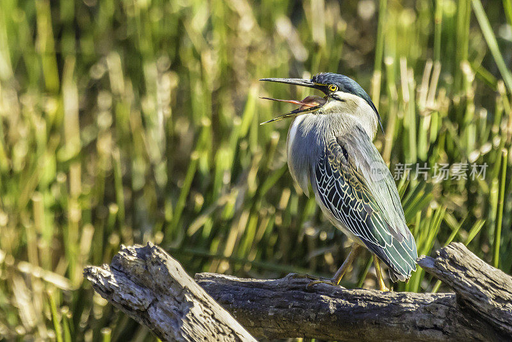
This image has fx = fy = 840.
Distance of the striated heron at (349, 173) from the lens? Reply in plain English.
Seen from the camera, the striated heron at (349, 173) lies at a depth of 96.6 cm.
